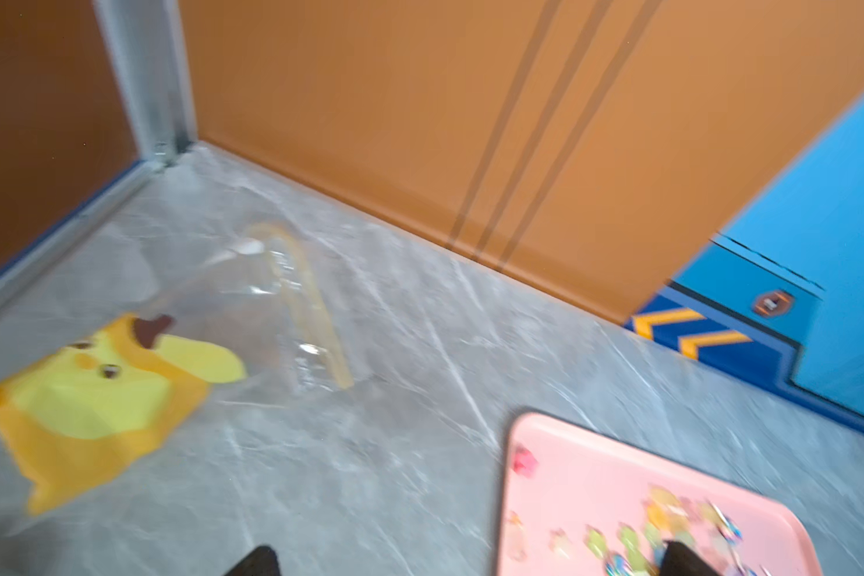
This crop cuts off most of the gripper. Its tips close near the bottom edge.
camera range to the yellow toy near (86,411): 198 millimeters
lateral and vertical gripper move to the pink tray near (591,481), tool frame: Right 117 millimeters, then down 201 millimeters
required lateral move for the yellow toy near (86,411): Left
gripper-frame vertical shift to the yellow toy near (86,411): Down 30 millimeters
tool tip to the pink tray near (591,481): 324 millimeters
